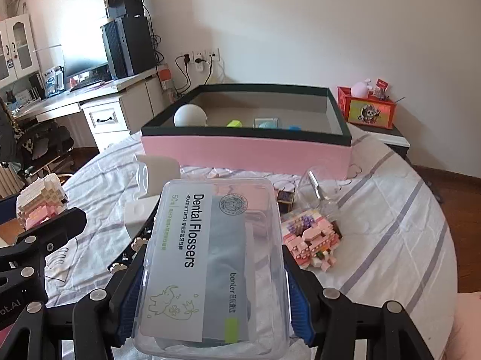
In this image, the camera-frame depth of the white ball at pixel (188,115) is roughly 0.311 m.
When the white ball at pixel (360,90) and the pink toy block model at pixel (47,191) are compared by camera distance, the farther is the white ball.
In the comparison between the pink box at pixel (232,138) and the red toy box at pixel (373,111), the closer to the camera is the pink box.
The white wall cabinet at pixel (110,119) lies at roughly 1.123 m from the camera.
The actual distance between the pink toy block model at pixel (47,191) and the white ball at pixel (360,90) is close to 1.379 m.
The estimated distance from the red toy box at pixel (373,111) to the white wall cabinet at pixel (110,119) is 1.431 m.
